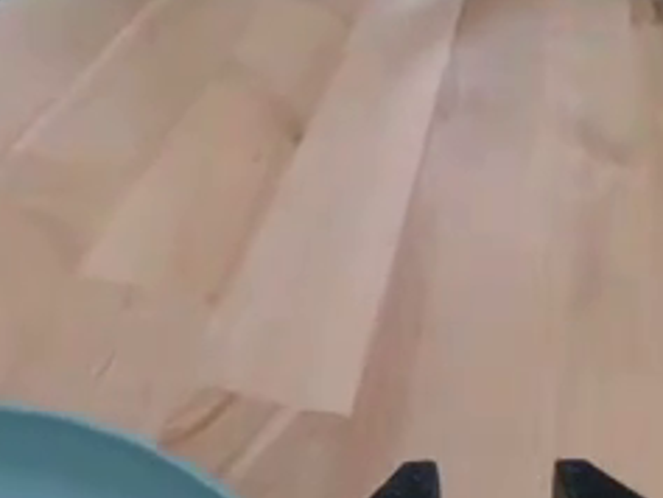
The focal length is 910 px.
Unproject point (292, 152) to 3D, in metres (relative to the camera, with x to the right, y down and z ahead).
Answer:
(-0.014, -0.036, 0.352)

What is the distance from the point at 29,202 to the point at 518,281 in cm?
16.2

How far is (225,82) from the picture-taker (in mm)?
387

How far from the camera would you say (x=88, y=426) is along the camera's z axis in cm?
21.0

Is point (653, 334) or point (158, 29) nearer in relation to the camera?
point (653, 334)

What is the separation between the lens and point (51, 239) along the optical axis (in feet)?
0.96

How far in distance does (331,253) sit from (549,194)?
0.10 meters

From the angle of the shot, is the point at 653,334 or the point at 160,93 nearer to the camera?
the point at 653,334

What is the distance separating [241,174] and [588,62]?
8.14 inches

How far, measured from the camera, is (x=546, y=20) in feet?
1.59

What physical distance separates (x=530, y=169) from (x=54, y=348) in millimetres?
198

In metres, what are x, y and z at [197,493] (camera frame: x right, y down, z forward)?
(-0.029, 0.054, 0.201)

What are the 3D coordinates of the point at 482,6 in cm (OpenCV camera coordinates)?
(8.1, -12.7, 48.9)

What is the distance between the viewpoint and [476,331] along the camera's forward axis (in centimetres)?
28.3

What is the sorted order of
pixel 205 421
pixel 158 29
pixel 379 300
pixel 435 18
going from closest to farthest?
pixel 205 421 → pixel 379 300 → pixel 158 29 → pixel 435 18

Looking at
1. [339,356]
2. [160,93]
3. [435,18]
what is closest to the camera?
[339,356]

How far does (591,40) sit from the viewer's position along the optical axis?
47.3cm

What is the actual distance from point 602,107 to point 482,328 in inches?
6.96

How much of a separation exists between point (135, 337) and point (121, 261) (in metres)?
0.03

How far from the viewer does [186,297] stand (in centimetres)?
27.9

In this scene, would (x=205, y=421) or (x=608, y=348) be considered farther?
(x=608, y=348)

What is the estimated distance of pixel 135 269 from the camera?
287 millimetres

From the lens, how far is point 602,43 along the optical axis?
1.550ft
